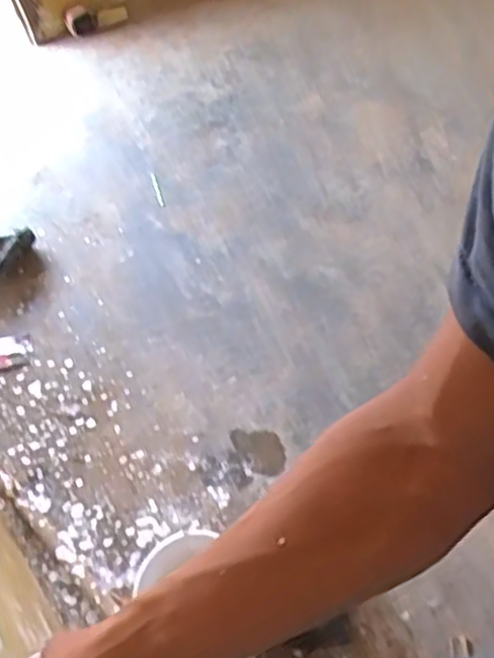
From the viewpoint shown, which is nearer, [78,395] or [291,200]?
[78,395]

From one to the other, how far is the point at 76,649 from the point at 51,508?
3.272ft

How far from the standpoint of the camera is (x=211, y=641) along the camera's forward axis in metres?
0.465

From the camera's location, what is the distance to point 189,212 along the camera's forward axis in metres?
1.808

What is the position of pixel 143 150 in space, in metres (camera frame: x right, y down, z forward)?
(-0.304, -0.523, 2.056)

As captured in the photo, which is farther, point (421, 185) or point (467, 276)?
point (421, 185)

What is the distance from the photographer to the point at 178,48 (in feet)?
7.443

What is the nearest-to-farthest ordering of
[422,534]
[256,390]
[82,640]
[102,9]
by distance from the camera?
[422,534], [82,640], [256,390], [102,9]

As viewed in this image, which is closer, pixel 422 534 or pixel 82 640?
pixel 422 534

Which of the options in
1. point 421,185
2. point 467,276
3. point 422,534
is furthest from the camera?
point 421,185

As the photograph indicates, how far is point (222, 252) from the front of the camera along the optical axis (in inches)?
68.96

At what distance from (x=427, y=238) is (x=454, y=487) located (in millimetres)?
1344

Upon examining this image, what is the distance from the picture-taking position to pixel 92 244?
1813 millimetres

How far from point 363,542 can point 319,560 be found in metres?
0.028

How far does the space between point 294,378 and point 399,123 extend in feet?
2.848

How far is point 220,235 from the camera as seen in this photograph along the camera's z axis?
5.791 ft

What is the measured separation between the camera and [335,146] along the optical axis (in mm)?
1931

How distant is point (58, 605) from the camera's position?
133.4cm

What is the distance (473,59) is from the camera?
2.117m

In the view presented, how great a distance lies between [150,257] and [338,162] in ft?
1.876

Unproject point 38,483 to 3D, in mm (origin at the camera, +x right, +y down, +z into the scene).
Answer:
(-415, 305, 1476)

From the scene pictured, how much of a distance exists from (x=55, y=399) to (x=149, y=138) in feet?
2.876

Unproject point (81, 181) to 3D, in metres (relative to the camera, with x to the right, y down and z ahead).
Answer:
(-0.452, -0.403, 1.927)
